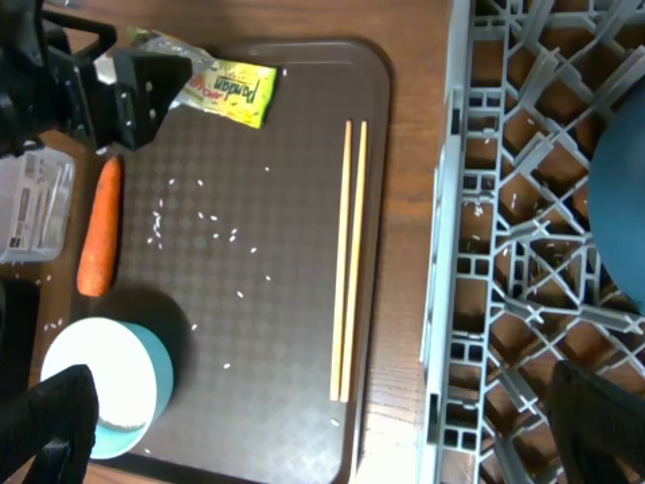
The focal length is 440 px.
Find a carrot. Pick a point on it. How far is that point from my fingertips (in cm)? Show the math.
Where the fingertips would meet: pixel (324, 400), depth: about 9.5 cm
Carrot: pixel (101, 242), depth: about 41.5 cm
Ahead = object depth - fingertip depth = 41.5 - 9.5 = 32.0 cm
Right of the fingertips: about -21.3 cm
Down from the fingertips: about -3.2 cm
Straight-line distance = sqrt(ahead^2 + right^2 + down^2) = sqrt(32.0^2 + (-21.3)^2 + (-3.2)^2) = 38.6 cm
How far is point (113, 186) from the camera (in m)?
0.425
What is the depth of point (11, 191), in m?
0.382
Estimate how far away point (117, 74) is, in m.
0.309
